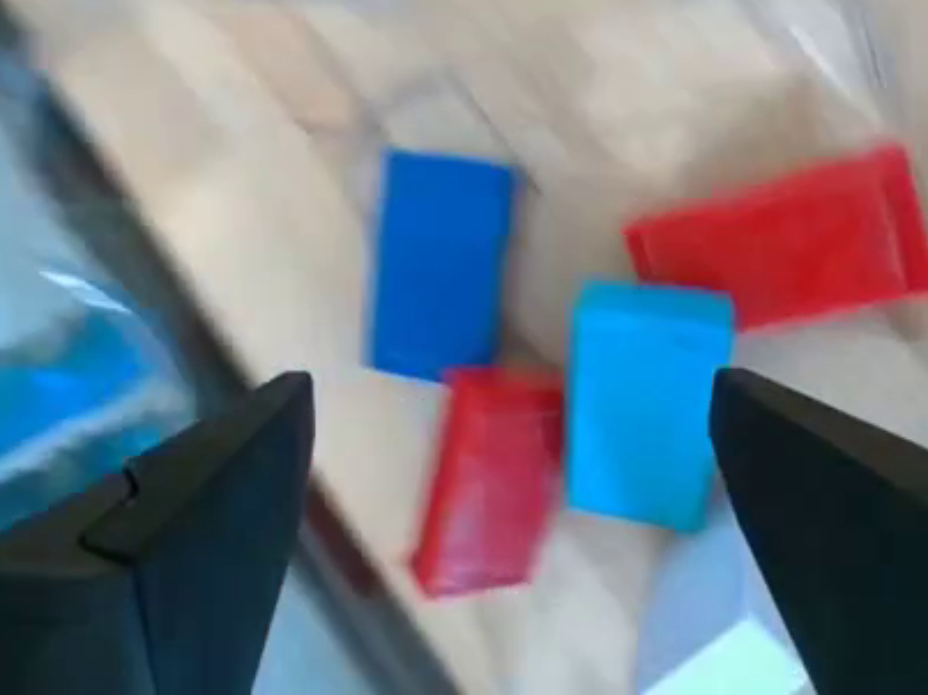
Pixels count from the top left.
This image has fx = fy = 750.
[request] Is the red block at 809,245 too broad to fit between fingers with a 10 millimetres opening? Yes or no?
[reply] Yes.
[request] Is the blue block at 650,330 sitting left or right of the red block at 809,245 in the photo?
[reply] Left.
